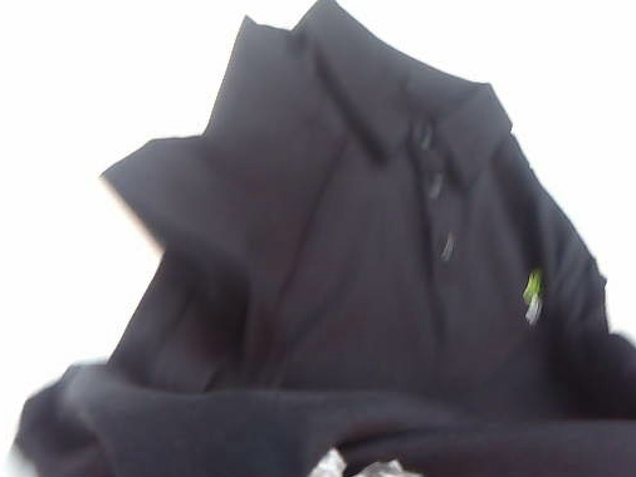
(1) Answer this for the image: the spot at pixel (479, 330) closer to the camera than the spot at pixel (531, 93)?
Solution: yes
(2) What's the distance to the spot at pixel (570, 260) from the camera position, in mm?
Solution: 435 mm
(3) Please identify which of the spot at pixel (537, 215) and the spot at pixel (289, 311) is nearest the camera.
Solution: the spot at pixel (289, 311)
(4) Which is farther from the spot the photo was taken from, the spot at pixel (510, 6) or the spot at pixel (287, 11)?
Solution: the spot at pixel (510, 6)
